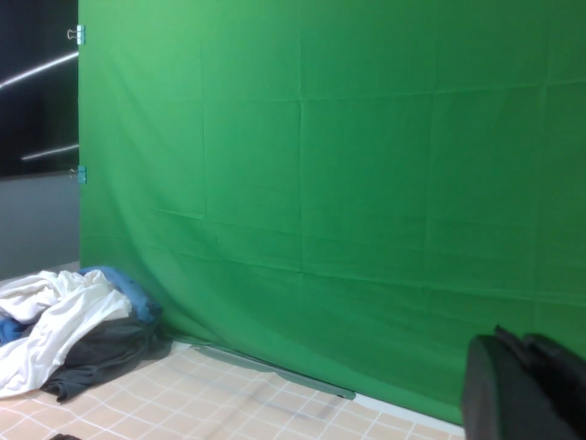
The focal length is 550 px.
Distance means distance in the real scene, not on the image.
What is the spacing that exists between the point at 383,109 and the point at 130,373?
1.839 feet

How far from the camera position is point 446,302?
0.688 metres

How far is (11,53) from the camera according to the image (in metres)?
1.203

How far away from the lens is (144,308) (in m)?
0.958

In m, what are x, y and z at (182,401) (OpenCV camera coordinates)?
(-0.158, 0.261, 0.799)

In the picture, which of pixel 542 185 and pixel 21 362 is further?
pixel 21 362

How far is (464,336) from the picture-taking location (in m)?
0.682

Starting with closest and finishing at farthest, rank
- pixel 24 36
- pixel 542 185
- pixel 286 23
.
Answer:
pixel 542 185 < pixel 286 23 < pixel 24 36

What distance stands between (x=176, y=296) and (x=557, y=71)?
26.33 inches

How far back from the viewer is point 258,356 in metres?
0.880

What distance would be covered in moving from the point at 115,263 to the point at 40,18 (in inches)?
23.12

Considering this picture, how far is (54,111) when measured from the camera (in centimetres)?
128.0

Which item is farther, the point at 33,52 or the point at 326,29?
the point at 33,52

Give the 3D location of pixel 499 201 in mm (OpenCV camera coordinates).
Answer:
(238, -21, 635)

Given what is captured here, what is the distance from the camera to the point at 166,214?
3.079 ft

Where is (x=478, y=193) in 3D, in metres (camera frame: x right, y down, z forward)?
(0.218, -0.031, 0.646)

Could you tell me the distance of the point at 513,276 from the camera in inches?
25.17

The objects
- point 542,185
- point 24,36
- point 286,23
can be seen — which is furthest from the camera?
point 24,36

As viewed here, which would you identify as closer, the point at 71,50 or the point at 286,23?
the point at 286,23

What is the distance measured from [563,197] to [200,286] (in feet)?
1.870

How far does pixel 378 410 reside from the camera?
0.789 m

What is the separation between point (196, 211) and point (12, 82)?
2.017 ft

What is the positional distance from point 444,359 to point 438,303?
7.4cm
